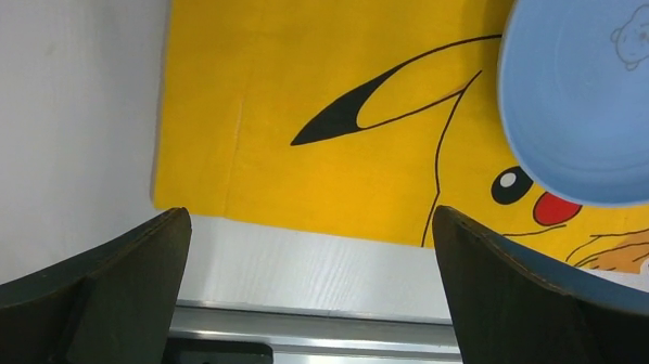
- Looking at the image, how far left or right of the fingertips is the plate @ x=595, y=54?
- Right: 15.9cm
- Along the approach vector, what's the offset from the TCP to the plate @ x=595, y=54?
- 11.7cm
